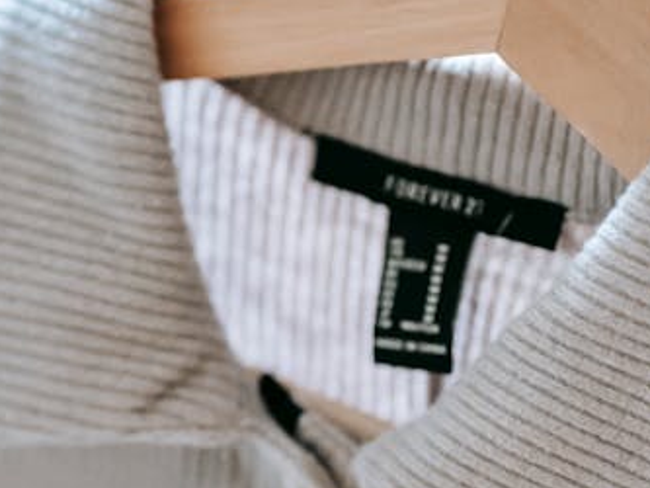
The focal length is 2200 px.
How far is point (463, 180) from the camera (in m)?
0.481
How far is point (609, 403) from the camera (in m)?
0.437
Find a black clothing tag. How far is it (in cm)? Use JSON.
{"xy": [430, 244], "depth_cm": 49.5}
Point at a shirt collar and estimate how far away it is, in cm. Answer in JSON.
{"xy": [512, 420], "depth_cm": 44.5}
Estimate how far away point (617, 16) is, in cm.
42.5
